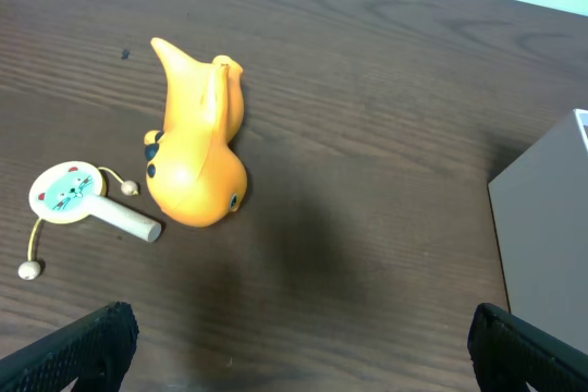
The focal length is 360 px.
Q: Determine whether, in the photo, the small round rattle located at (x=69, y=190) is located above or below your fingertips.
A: Above
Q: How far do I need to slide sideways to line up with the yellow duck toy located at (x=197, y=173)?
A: 6.2 centimeters to the left
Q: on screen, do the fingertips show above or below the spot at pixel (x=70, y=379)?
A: Above
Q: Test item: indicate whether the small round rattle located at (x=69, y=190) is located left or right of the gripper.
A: Left
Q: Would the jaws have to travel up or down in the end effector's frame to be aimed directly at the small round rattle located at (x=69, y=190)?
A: Down
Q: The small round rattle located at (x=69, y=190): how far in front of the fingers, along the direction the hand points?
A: ~16.4 centimeters
